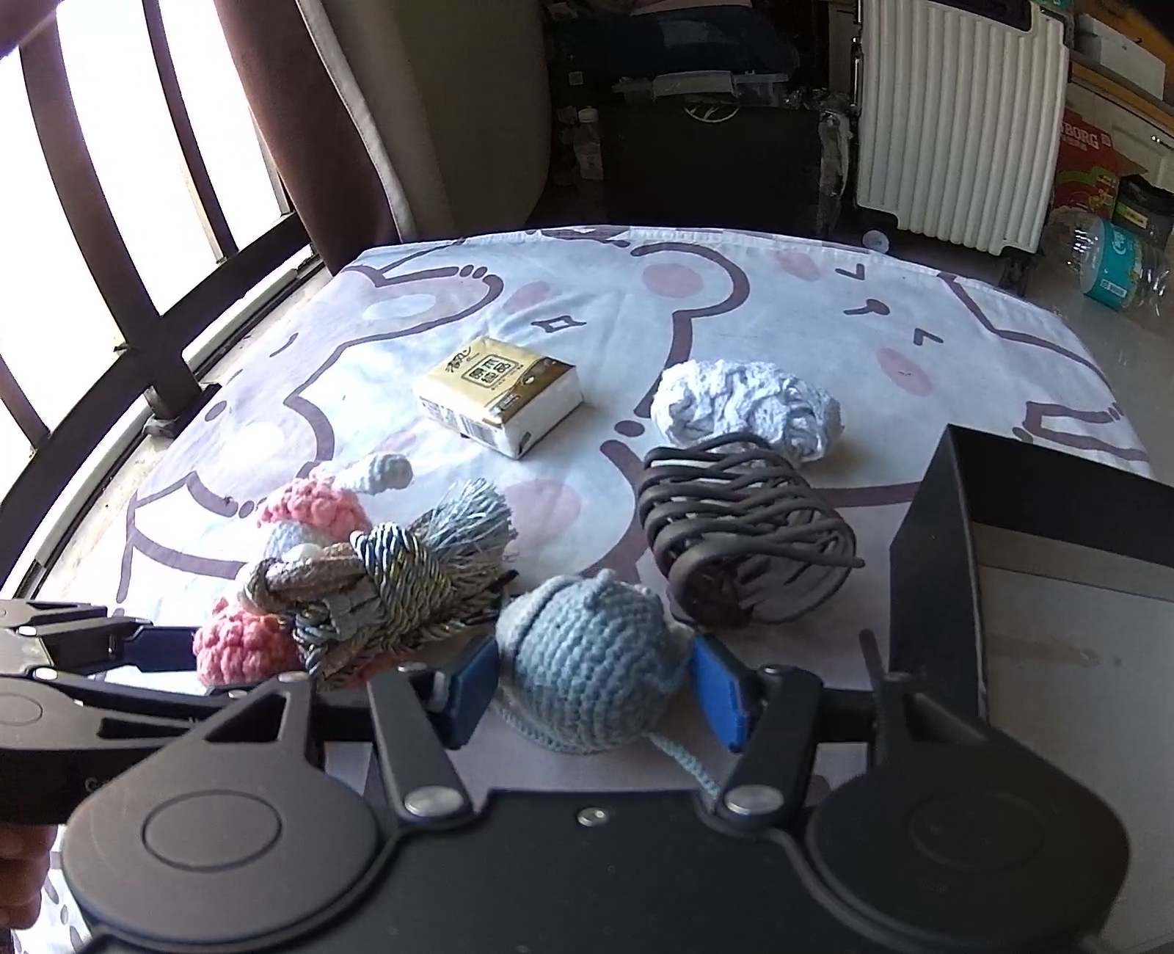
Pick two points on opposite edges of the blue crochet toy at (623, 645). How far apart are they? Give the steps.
Real size ≈ 5.1 cm
Endpoints: (594, 752), (640, 587)
Size in pixels = √((640 − 594)² + (752 − 587)²) = 171 px
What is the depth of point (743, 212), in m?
0.74
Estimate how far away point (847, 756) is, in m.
0.15
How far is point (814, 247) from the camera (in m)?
0.37
